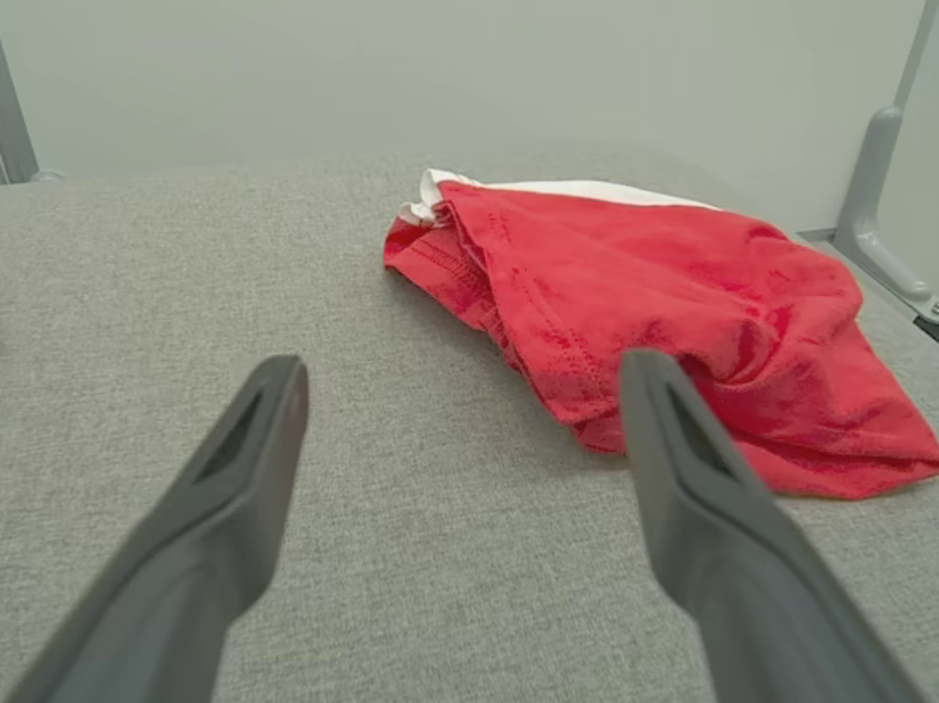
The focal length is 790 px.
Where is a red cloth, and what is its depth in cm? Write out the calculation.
Pixel: (586, 279)
Opposite edges: (402, 273), (896, 383)
Size in pixels = √((896 - 402)² + (383 - 273)²) = 506 px
True size ≈ 18.0 cm
Distance = focal length × true size / size in pixels = 790 × 18.0 / 506 = 28.1 cm
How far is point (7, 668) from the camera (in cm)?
20.0
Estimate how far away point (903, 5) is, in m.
0.860
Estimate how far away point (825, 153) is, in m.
0.952
